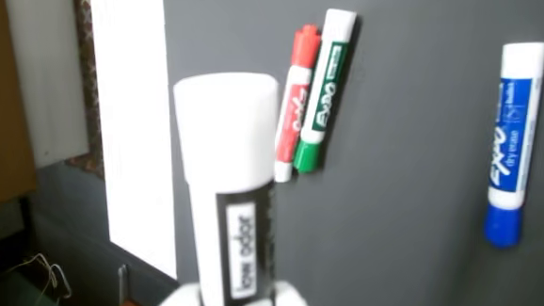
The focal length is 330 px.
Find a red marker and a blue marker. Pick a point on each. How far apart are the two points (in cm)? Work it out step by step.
Red marker: at (291, 105), depth ≈ 24.8 cm
Blue marker: at (510, 144), depth ≈ 18.0 cm
Difference in the image plane ≈ 11.4 cm
Depth difference = 24.8 − 18.0 = 6.8 cm
Distance = √(difference in the image plane² + depth difference²) = √(11.4² + 6.8²) = 13.3 cm
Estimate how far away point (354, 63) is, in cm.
23.2
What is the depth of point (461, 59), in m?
0.197
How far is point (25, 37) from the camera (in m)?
0.569
